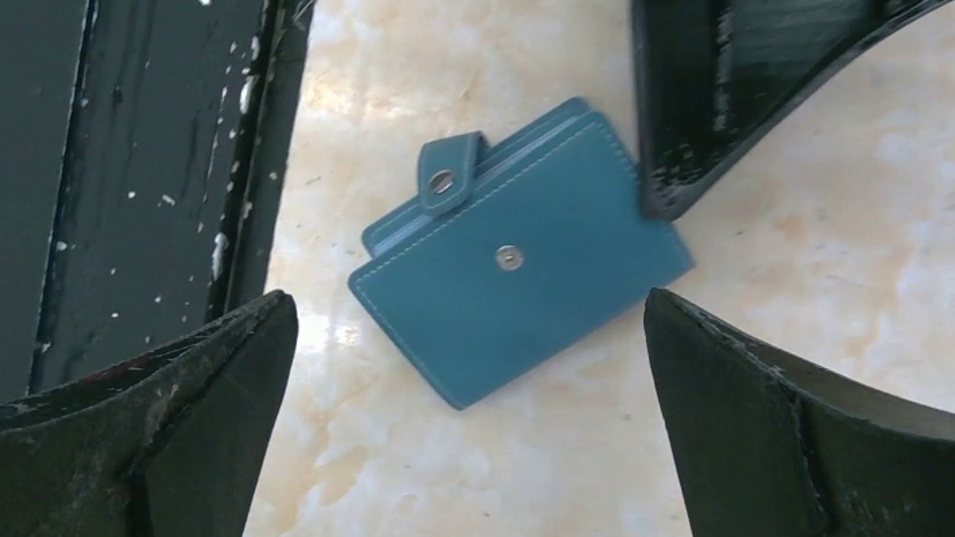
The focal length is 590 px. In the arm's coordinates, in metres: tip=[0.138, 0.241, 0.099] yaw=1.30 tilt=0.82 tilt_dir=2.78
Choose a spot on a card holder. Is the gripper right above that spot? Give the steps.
Card holder: at (519, 254)
Spot straight below the gripper: (459, 274)
Offset right in the picture: about 0.021 m
Offset up in the picture: about 0.007 m
Picture right, in the arm's axes = (cos(yaw), sin(yaw)) = (cos(1.30), sin(1.30)) = (0.267, 0.964)
Picture up, in the arm's axes = (-sin(yaw), cos(yaw)) = (-0.964, 0.267)
Move = offset right * picture right + offset up * picture up = 0.021 * (0.267, 0.964) + 0.007 * (-0.964, 0.267) = (-0.001, 0.022) m
Target = tip + move = (0.138, 0.241) + (-0.001, 0.022) = (0.137, 0.263) m
Length of the move = sqrt((-0.001)^2 + 0.022^2) = 0.022 m
Lined up (within 0.02 m)? 0.022 >= 0.02, so no
